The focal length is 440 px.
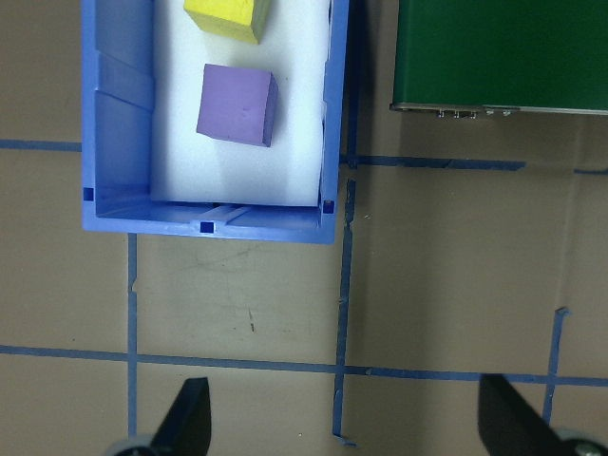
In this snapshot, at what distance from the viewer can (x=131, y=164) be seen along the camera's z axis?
0.397 m

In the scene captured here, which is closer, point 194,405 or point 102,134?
point 194,405

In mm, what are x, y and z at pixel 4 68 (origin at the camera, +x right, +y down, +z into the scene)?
(-323, -170, 465)

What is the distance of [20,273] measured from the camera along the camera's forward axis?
0.494 meters

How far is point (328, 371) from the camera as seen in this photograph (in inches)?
19.45

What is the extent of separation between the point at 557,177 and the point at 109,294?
50.0 cm

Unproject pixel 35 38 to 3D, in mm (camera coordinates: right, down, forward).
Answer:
(-286, -200, 460)

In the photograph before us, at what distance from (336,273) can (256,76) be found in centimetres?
22.1

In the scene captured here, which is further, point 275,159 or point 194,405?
point 275,159

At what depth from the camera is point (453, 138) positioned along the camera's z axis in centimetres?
45.6

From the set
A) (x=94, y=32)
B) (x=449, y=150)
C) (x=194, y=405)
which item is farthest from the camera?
(x=449, y=150)

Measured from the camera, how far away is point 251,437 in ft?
1.668

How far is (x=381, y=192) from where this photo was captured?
0.466 m

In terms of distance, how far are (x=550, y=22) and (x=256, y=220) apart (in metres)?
0.303

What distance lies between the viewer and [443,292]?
1.566ft

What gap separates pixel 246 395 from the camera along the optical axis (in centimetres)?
50.2

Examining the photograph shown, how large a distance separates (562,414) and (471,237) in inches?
9.01

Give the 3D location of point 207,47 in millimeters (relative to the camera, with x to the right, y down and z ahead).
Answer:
(-96, -174, 422)

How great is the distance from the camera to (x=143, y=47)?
40.6cm

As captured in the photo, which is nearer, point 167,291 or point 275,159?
point 275,159

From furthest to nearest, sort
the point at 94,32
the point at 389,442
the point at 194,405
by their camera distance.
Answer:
the point at 389,442
the point at 94,32
the point at 194,405

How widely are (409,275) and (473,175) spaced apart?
0.125 m

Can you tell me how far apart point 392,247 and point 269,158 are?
0.163 metres
